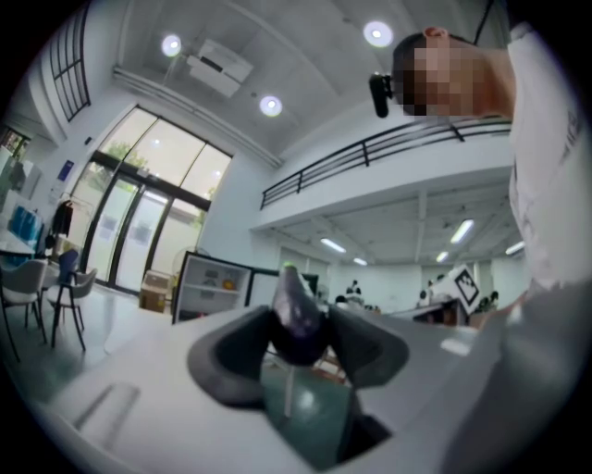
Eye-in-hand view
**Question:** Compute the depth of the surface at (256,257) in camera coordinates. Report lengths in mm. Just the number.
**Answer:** 3770

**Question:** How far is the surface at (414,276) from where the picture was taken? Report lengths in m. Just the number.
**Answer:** 4.447

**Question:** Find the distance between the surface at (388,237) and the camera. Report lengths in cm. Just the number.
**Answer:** 330.0

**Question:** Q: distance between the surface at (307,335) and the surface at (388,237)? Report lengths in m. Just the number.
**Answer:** 4.026

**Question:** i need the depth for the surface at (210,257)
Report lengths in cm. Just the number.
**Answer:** 68.4

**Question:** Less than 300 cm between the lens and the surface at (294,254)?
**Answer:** Nope.

